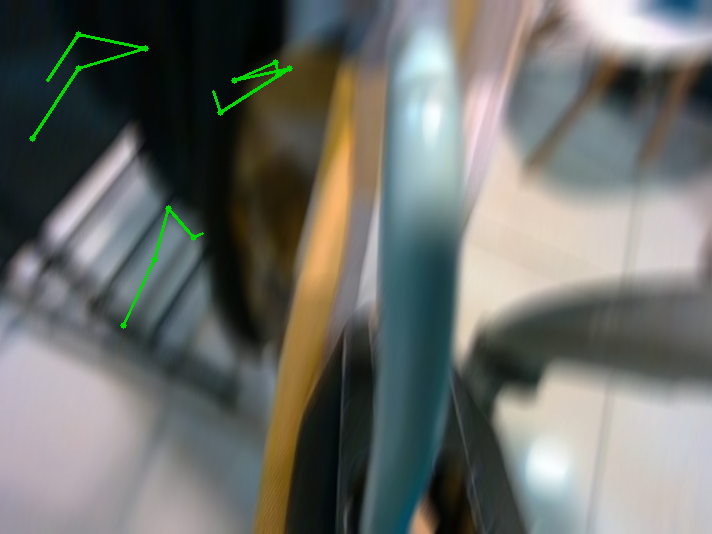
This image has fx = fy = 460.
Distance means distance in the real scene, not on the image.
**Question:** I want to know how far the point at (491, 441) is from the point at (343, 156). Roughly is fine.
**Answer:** About 0.08 m, straight-line.

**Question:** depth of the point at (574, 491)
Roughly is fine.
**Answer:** 0.85 m.

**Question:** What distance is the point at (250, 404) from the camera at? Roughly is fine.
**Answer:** I'd estimate 0.84 m.

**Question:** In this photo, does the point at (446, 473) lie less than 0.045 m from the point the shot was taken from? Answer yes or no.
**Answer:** no

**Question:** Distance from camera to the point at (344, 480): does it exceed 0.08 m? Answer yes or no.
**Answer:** no

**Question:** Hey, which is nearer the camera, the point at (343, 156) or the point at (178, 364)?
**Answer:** It's the point at (343, 156).

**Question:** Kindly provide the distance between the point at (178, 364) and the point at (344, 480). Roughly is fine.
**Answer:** My estimate is 0.78 m.

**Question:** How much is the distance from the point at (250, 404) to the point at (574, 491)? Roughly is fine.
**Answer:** 0.64 m or so.

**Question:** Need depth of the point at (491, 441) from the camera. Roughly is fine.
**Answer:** The camera is 0.07 m from the point at (491, 441).

